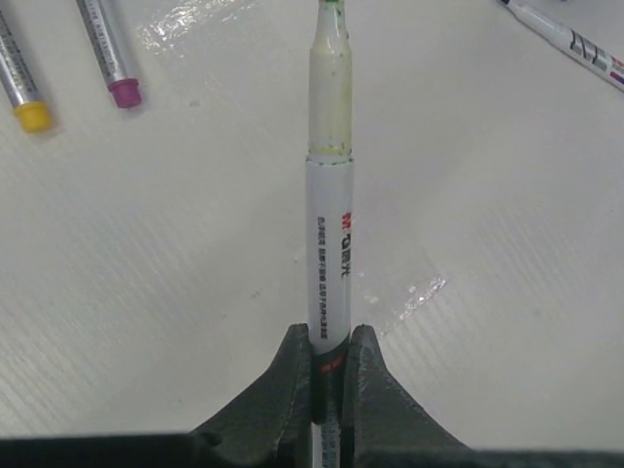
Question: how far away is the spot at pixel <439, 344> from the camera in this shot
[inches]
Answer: 9.0 in

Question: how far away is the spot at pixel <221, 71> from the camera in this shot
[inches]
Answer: 8.2 in

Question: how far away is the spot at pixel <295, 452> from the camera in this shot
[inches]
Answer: 2.7 in

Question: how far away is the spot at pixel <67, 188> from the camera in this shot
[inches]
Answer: 7.6 in

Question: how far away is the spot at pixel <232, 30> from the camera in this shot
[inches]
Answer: 8.3 in

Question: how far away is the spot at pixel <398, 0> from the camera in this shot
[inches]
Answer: 9.0 in

